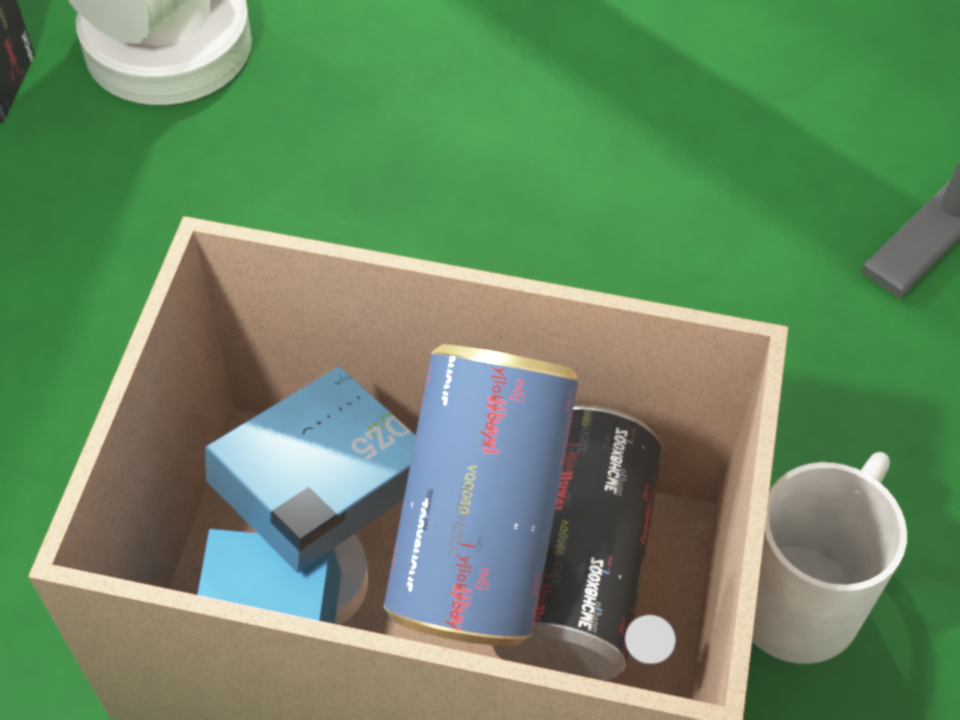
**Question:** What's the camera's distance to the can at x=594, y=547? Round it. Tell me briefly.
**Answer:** Looks like 66 centimetres.

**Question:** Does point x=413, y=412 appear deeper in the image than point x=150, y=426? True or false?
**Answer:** True

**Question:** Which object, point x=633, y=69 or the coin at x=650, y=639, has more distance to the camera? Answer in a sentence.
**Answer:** My answer is point x=633, y=69.

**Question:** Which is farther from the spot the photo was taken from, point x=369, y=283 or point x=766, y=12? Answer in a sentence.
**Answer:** Point x=766, y=12 is deeper.

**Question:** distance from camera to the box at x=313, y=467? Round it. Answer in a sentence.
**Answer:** The camera is 69 centimetres from the box at x=313, y=467.

